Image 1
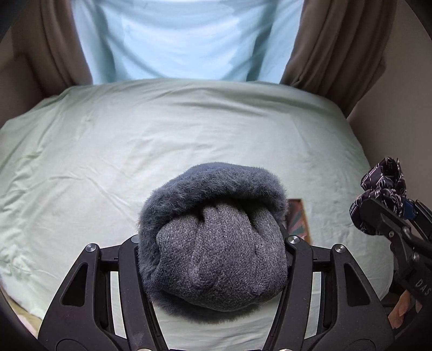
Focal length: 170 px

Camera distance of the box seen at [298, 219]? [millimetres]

318

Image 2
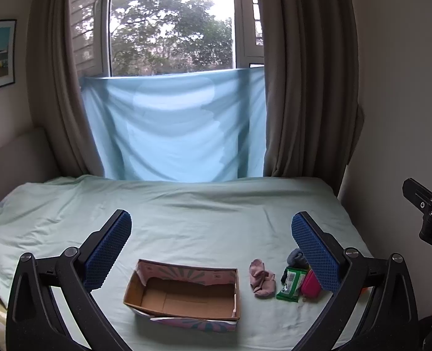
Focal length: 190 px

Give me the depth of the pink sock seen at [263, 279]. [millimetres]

545

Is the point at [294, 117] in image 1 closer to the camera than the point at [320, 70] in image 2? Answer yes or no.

Yes

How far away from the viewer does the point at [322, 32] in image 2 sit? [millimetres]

674

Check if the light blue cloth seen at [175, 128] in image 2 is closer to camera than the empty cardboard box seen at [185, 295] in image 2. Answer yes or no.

No

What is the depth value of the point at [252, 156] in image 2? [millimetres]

1220

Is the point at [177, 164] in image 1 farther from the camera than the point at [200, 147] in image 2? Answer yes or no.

No

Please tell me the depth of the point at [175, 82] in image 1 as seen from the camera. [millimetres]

615

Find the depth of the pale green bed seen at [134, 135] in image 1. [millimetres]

481

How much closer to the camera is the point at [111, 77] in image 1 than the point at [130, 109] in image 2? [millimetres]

291

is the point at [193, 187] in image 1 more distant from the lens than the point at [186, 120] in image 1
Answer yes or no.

No

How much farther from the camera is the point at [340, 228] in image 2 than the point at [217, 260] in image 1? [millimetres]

665

